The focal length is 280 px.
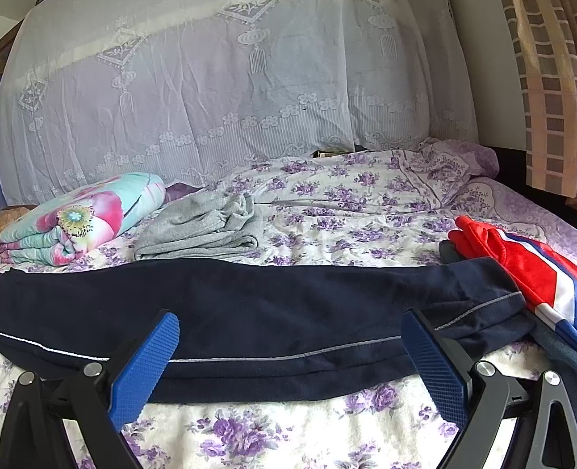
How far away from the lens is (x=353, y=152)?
2.314ft

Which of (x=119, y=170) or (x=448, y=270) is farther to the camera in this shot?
(x=119, y=170)

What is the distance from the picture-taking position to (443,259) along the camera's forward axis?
0.360 metres

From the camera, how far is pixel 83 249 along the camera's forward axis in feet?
1.454

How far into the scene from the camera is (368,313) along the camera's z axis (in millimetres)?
257

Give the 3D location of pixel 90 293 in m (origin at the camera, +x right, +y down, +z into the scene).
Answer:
(-0.281, 0.084, 0.311)

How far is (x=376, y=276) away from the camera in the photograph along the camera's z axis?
28.7 centimetres

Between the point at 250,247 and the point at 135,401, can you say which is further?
the point at 250,247

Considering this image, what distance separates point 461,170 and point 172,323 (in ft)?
2.372

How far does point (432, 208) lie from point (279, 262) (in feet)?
1.311

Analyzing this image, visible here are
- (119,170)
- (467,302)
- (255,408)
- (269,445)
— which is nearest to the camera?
(269,445)

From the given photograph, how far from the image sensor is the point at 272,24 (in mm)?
639

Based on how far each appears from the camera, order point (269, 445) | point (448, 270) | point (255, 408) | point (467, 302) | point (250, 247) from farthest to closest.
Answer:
point (250, 247), point (448, 270), point (467, 302), point (255, 408), point (269, 445)

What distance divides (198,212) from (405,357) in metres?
0.436

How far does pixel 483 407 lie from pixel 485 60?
1.024 metres

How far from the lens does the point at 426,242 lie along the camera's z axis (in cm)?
43.6

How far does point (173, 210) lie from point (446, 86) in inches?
34.31

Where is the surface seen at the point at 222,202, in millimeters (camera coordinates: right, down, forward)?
(-129, -63, 529)

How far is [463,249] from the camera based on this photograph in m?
0.325

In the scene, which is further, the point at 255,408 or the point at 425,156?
the point at 425,156

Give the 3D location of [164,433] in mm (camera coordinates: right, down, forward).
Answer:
(-89, 142, 143)

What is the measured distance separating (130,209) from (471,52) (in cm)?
118.2

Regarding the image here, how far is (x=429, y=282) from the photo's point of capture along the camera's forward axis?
0.845 ft
